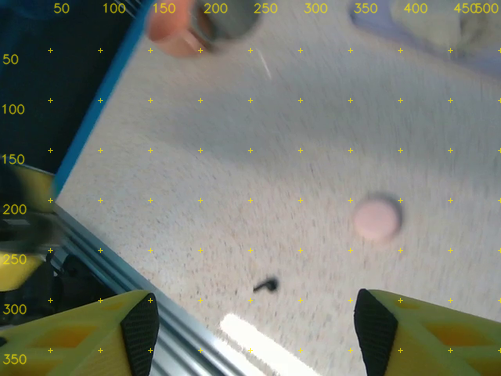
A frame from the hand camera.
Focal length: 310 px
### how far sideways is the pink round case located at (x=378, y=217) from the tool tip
0.135 m to the right, more or less.

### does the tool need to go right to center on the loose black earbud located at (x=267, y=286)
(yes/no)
Yes.

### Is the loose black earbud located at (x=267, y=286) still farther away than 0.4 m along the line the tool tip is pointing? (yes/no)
No.

